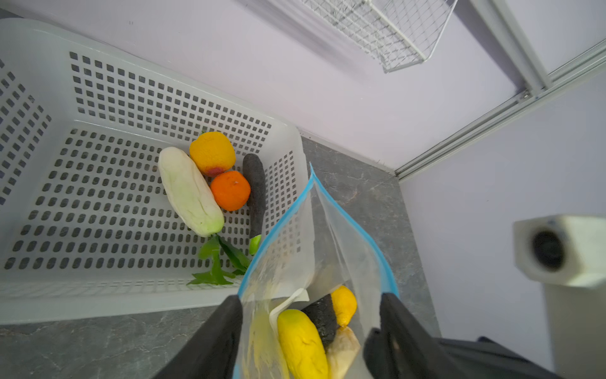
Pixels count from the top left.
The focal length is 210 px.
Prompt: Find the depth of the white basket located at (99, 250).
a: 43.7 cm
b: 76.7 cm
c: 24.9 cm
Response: c: 24.9 cm

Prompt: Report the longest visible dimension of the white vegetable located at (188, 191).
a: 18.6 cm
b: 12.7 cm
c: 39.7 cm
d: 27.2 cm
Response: b: 12.7 cm

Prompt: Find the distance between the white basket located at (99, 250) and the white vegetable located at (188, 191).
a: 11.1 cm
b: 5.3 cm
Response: a: 11.1 cm

